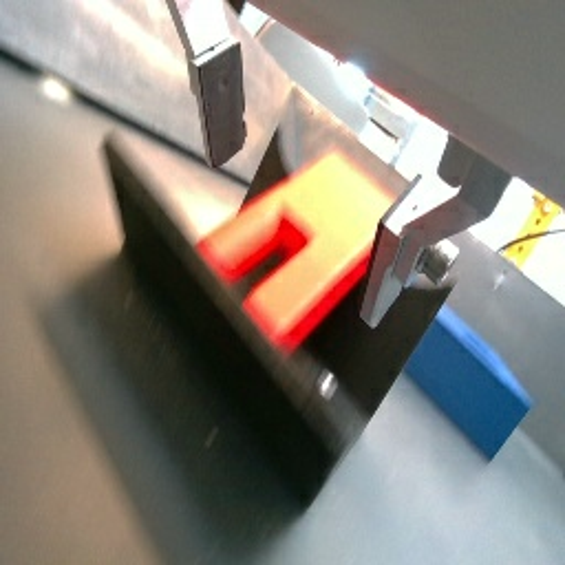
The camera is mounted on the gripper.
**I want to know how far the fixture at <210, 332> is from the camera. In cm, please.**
The depth is 11.8 cm.

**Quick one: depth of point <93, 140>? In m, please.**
Estimated at 0.239 m.

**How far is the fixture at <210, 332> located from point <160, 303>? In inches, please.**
Approximately 1.6 in.

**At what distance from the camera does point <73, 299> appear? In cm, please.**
That's 11.8 cm.

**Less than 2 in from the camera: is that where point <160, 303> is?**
no

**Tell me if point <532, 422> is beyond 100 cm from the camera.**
no

